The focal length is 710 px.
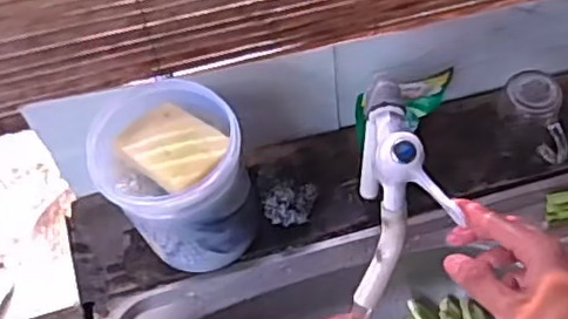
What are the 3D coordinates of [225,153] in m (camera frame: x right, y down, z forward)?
(-0.049, -0.005, 0.666)

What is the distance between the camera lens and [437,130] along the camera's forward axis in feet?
2.714

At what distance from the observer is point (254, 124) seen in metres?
0.787

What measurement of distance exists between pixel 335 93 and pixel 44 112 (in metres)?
0.298

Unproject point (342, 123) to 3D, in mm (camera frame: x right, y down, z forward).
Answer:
(70, -41, 832)

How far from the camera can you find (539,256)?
0.445 meters

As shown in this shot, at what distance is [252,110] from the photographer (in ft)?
2.552

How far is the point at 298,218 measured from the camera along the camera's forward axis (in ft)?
2.522

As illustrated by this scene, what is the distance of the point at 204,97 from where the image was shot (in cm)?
68.9

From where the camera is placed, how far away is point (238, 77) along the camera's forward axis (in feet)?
2.470

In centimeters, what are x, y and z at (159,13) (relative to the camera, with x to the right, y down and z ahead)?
(-13.4, -16.2, 83.8)

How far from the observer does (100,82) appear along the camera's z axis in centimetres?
89.6

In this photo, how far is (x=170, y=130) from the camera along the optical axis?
2.298 ft
